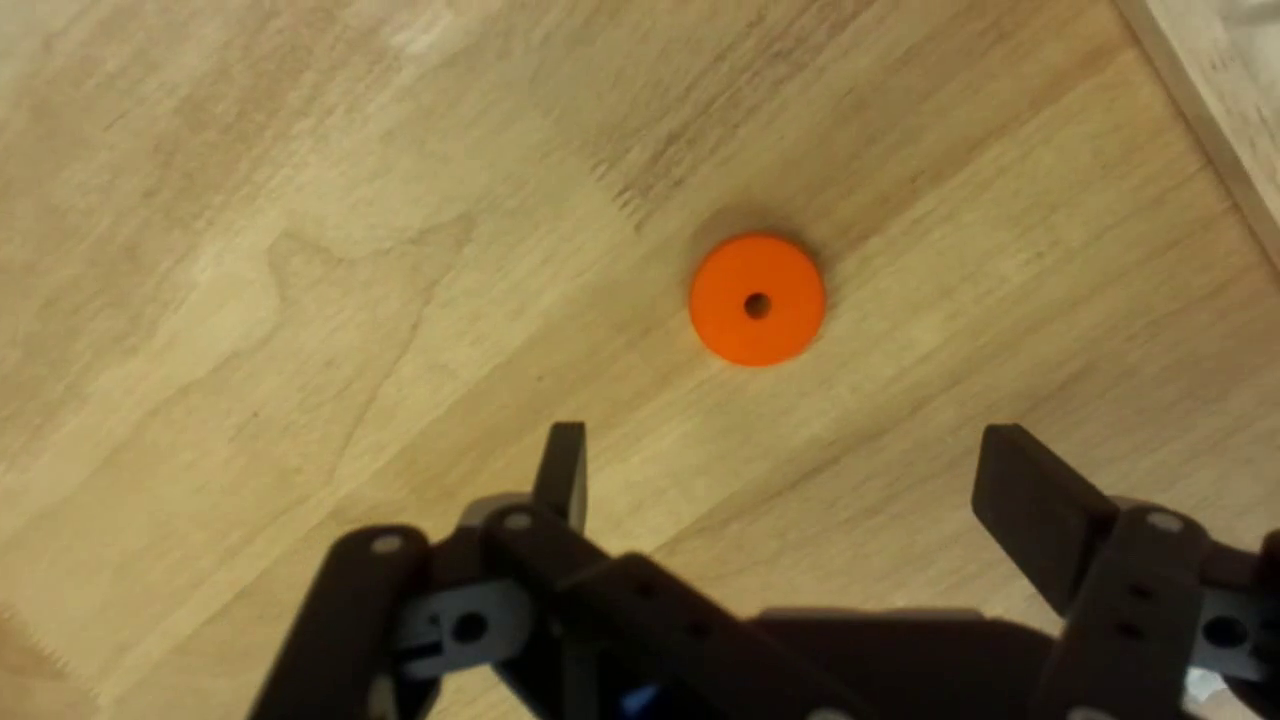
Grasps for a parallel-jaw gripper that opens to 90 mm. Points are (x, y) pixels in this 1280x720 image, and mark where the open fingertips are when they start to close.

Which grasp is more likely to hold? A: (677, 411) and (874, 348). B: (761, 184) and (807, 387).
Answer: B

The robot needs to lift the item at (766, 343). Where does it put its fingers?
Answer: [[654, 321], [862, 273]]

